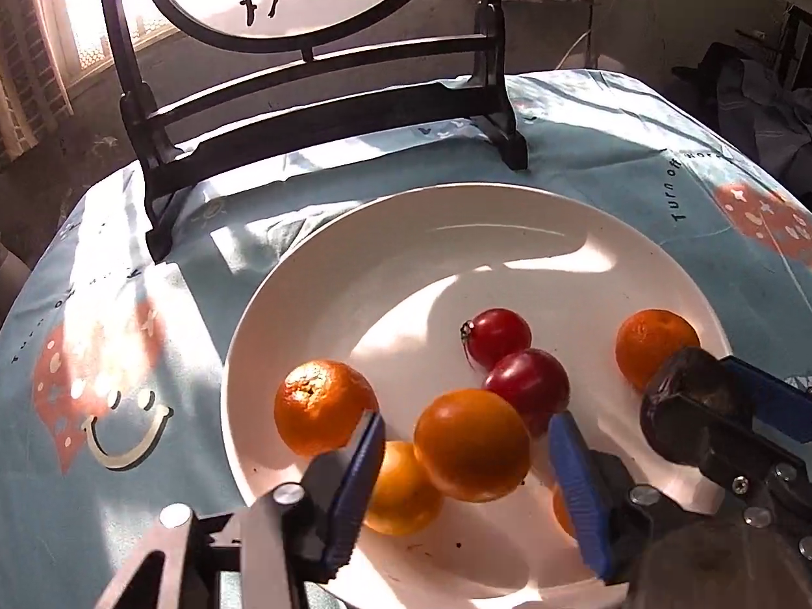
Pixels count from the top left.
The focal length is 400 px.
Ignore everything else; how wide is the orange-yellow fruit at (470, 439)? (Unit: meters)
I'd estimate 0.03 meters.
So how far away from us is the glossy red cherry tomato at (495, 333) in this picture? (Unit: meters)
Depth: 0.19 meters.
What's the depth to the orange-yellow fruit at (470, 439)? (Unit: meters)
I'd say 0.11 meters.
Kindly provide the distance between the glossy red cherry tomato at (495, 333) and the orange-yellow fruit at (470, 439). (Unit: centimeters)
My estimate is 9 centimeters.
